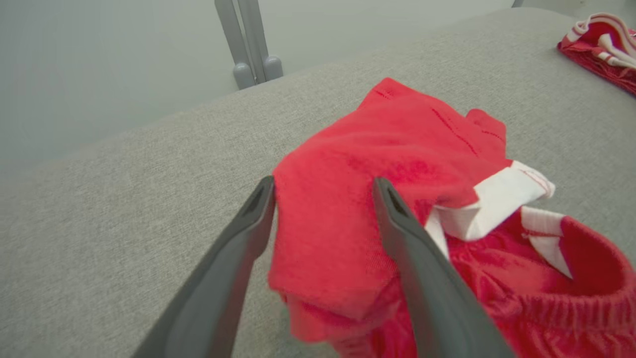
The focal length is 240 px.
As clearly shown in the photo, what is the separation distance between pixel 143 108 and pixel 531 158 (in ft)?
2.066

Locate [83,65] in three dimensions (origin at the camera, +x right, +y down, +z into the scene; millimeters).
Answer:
(-403, -179, 397)

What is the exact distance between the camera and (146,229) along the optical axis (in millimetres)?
166

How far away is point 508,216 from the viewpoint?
124 millimetres

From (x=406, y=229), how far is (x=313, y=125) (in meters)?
0.160

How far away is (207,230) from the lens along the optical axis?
0.538 feet

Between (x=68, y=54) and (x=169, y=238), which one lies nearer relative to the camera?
(x=169, y=238)

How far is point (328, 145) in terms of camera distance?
117 mm

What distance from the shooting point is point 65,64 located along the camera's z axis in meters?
0.383

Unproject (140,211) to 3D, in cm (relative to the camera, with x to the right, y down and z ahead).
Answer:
(-13.0, 3.1, 17.5)

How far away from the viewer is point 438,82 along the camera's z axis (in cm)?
25.8

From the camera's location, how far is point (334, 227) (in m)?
0.101

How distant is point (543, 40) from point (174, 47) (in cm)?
60.1

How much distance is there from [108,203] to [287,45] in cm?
48.7

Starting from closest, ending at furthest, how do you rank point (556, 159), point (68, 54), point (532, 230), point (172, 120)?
point (532, 230) → point (556, 159) → point (172, 120) → point (68, 54)

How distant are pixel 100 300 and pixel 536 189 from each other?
0.886 feet

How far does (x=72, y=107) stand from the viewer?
0.431 m

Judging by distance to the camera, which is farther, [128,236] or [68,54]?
[68,54]

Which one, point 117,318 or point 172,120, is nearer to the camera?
point 117,318

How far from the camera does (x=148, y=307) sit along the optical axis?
13.7 centimetres

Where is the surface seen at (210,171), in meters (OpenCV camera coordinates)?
(-0.086, 0.001, 0.195)

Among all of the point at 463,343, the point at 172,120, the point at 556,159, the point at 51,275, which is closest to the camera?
the point at 463,343
